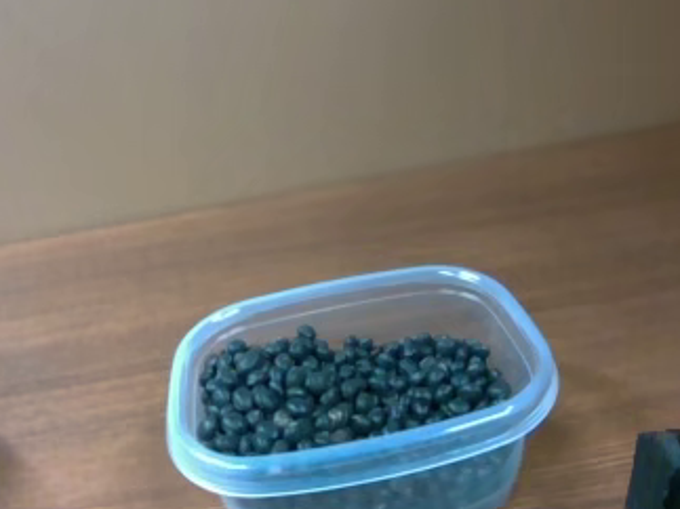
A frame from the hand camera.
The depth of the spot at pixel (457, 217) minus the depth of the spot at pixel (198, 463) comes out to 29.5 centimeters.
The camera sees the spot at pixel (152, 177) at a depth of 61.0 centimeters.
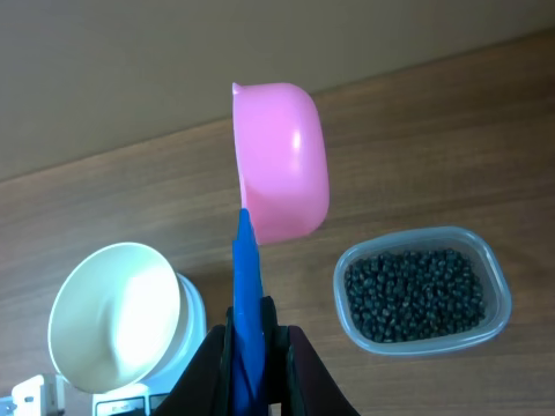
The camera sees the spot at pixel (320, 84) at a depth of 60.0 centimeters.
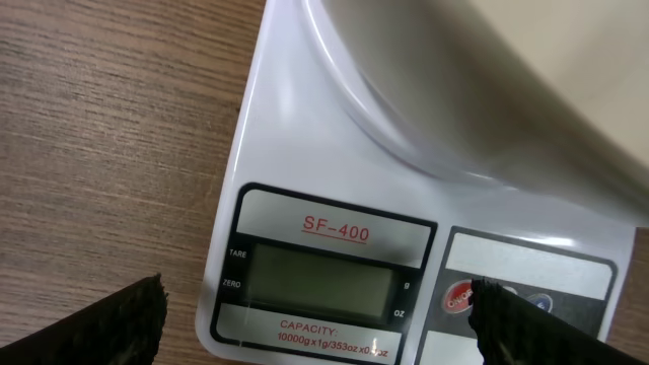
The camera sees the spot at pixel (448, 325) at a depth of 11.7 centimeters.
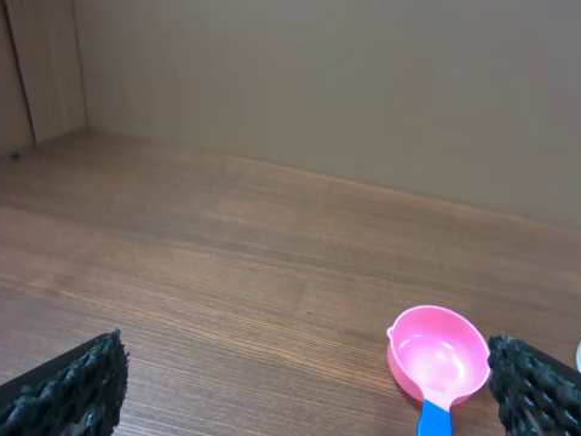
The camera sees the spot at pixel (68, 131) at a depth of 66.2 centimeters.
